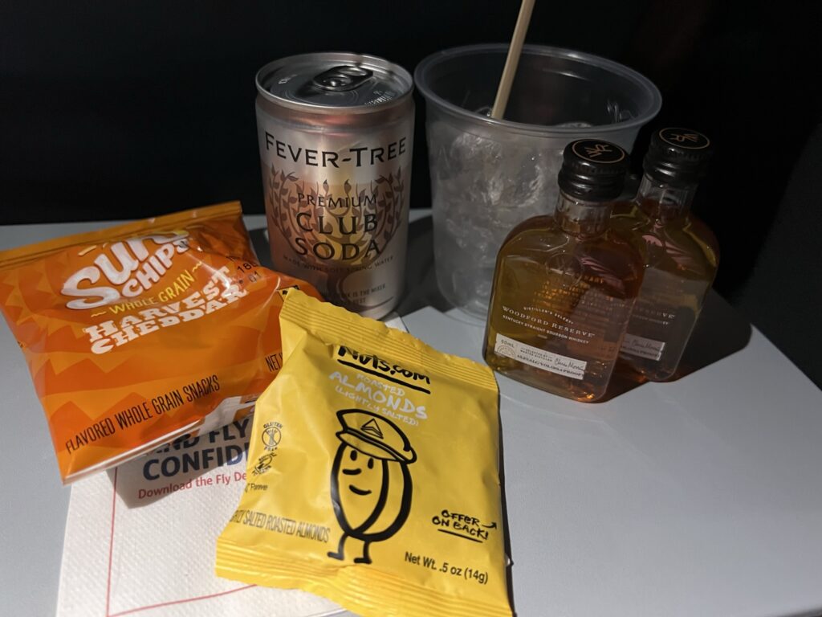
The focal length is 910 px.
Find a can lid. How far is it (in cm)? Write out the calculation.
Position in the image: (334, 81)
Edge pixels: (257, 81), (413, 83)
Apparent size = √((413 − 257)² + (83 − 81)²) = 156 px
Physical size ≈ 5.2 cm
Depth = focal length × physical size ÷ apparent size = 910 × 5.2 ÷ 156 = 30.3 cm
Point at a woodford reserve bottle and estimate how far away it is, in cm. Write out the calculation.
Position in the image: (566, 283)
Edge pixels: (543, 389), (597, 140)
Apparent size = √((597 − 543)² + (389 − 140)²) = 255 px
Physical size ≈ 8.3 cm
Depth = focal length × physical size ÷ apparent size = 910 × 8.3 ÷ 255 = 29.6 cm
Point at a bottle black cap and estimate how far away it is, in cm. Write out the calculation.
Position in the image: (592, 170)
Edge pixels: (559, 173), (627, 167)
Apparent size = √((627 − 559)² + (173 − 167)²) = 68 px
Physical size ≈ 2.0 cm
Depth = focal length × physical size ÷ apparent size = 910 × 2.0 ÷ 68 = 26.8 cm
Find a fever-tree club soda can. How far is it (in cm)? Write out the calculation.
Position in the image: (338, 173)
Edge pixels: (323, 55), (357, 312)
Apparent size = √((357 − 323)² + (312 − 55)²) = 259 px
Physical size ≈ 8.6 cm
Depth = focal length × physical size ÷ apparent size = 910 × 8.6 ÷ 259 = 30.2 cm
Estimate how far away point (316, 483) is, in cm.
26.0
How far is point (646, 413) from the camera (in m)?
0.31
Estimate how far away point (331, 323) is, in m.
0.30
